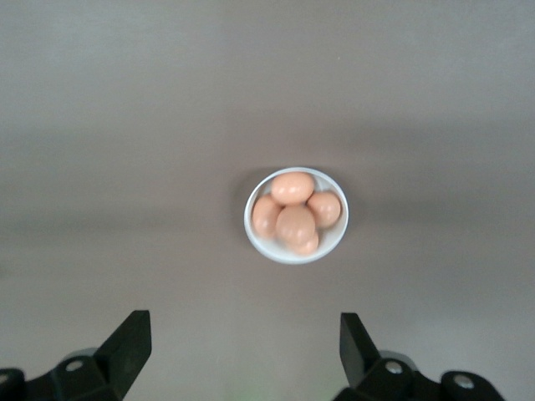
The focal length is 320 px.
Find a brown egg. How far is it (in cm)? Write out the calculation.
Location: (292, 188)
Edge pixels: (271, 188), (313, 188)
Apparent size = 313 - 271 = 42 px
True size: about 4.9 cm
Depth = focal length * true size / apparent size = 320 * 4.9 / 42 = 37.3 cm
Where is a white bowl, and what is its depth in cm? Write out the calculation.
Location: (273, 250)
Edge pixels: (244, 215), (348, 215)
Apparent size = 348 - 244 = 104 px
True size: about 12.0 cm
Depth = focal length * true size / apparent size = 320 * 12.0 / 104 = 36.9 cm
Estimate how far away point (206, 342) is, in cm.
50.5
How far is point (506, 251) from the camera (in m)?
0.442
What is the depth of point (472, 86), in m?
0.362
